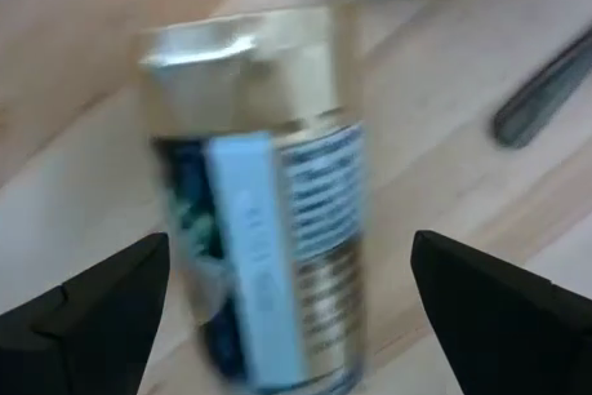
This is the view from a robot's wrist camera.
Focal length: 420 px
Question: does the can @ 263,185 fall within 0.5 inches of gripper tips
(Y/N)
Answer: N

